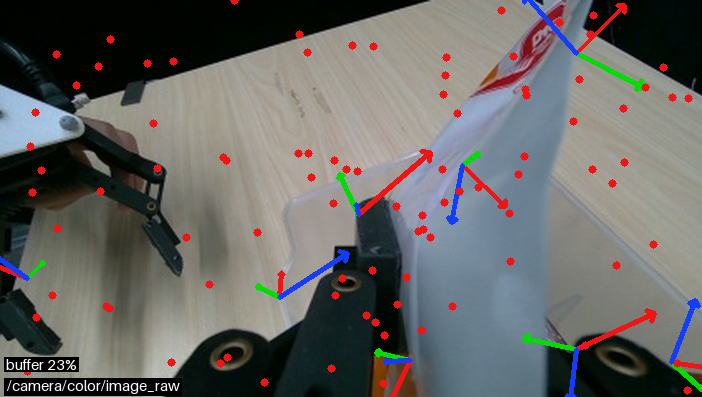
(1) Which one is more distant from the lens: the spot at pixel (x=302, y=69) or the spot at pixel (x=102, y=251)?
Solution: spot at pixel (x=302, y=69)
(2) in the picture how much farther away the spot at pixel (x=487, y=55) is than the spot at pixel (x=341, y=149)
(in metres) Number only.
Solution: 0.070
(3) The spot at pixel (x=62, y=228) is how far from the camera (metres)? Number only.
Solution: 0.313
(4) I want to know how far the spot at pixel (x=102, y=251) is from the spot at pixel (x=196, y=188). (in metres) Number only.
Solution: 0.090
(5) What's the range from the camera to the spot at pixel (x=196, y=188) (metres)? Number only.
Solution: 0.327
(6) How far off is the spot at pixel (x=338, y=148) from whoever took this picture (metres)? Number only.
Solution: 0.337
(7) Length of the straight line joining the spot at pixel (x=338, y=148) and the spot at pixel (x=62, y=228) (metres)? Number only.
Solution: 0.254
